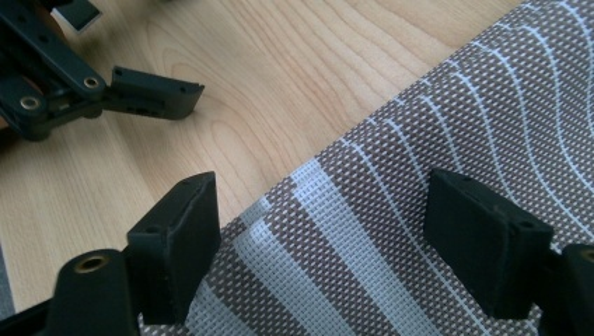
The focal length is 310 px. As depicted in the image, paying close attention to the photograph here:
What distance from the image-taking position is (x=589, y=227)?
98 mm

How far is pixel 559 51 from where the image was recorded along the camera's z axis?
10.6 centimetres

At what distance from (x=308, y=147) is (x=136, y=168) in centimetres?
9.2

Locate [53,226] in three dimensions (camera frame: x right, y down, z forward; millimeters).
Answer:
(-126, 30, 157)

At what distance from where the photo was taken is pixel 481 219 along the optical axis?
0.227 feet

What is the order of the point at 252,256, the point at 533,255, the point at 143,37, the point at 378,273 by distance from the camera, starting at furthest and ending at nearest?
the point at 143,37 → the point at 378,273 → the point at 252,256 → the point at 533,255

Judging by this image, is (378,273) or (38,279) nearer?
(378,273)

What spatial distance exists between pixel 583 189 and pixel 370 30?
12.0 centimetres

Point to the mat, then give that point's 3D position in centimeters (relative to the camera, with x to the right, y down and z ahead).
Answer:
(449,140), at (5.1, -0.9, 10.2)

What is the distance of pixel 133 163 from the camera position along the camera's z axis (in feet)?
0.53

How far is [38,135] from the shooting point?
0.12 meters

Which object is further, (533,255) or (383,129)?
(383,129)

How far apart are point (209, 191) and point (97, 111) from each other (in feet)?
0.28

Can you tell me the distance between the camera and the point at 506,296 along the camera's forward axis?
64mm

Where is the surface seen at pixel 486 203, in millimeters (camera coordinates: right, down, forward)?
(44, 8, 69)

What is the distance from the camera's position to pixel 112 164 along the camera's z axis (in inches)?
6.47

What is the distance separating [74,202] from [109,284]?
0.14m

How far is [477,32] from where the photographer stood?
0.15 meters
